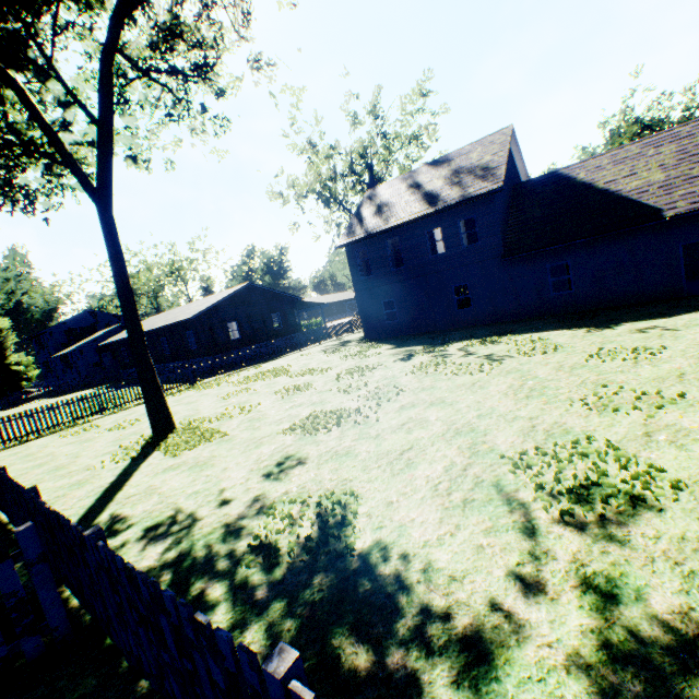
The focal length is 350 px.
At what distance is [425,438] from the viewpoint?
6551 millimetres

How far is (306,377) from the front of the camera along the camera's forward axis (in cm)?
1578

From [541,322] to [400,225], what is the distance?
9.99 meters

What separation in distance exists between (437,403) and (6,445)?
18.5 m

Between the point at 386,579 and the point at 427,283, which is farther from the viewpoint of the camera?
the point at 427,283

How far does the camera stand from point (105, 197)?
10.0 metres

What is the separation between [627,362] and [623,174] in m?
14.7

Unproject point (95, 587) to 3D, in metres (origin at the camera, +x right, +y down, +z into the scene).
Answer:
(-2.39, 2.24, 3.29)

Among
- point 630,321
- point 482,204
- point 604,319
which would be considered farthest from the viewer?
point 482,204

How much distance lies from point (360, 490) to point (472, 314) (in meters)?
17.3

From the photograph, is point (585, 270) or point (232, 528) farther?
point (585, 270)

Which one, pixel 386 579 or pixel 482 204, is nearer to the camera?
pixel 386 579

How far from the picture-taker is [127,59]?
33.0ft

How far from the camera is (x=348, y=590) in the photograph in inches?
136

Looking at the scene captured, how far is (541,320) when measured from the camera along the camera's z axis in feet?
55.9

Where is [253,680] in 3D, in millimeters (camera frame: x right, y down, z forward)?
(-435, 1509, 1591)

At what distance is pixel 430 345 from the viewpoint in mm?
16875

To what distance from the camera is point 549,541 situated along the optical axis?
138 inches

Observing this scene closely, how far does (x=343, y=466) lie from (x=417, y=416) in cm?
238

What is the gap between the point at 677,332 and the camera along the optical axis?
32.2ft

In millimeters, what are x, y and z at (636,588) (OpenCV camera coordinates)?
(2325, 1935, 2834)

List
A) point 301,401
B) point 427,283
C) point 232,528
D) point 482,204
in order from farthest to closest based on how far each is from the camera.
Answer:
point 427,283
point 482,204
point 301,401
point 232,528

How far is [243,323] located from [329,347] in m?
9.97
